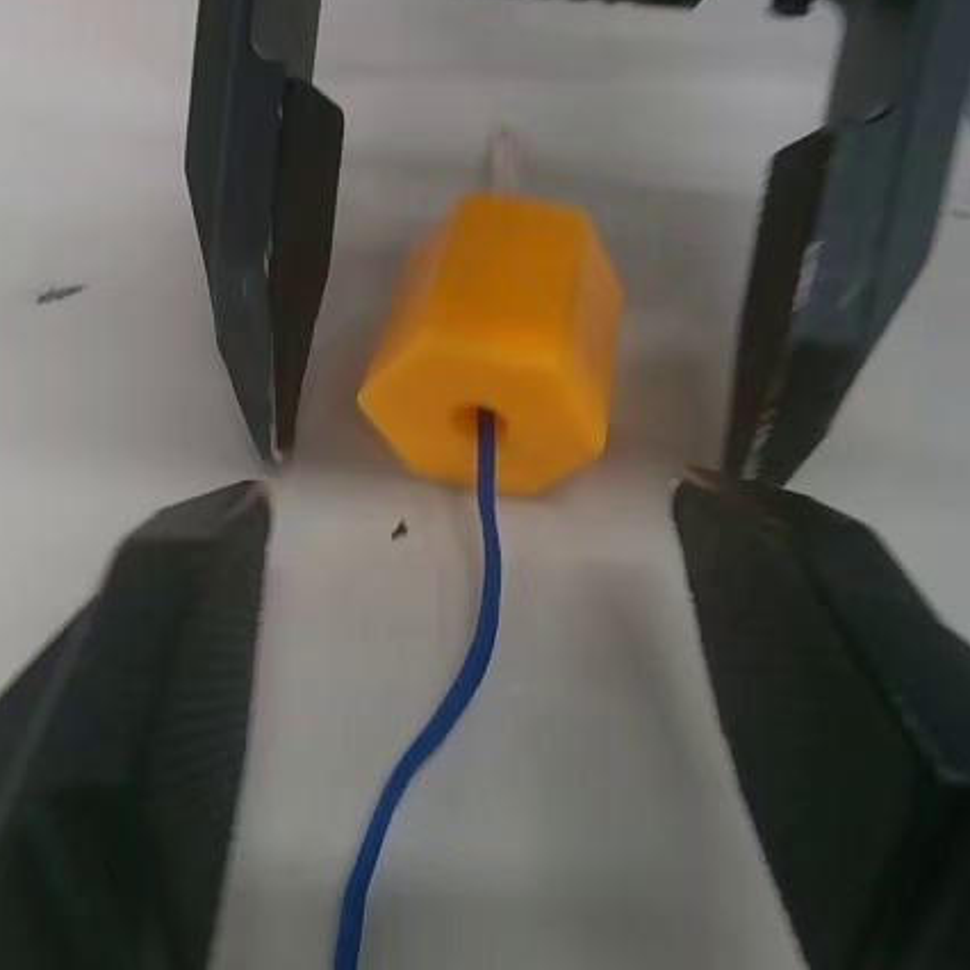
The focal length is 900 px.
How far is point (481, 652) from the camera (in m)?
0.108
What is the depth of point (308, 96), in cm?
11.5
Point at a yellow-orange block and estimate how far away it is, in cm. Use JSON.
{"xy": [495, 344], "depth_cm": 10.2}
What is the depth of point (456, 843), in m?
0.095
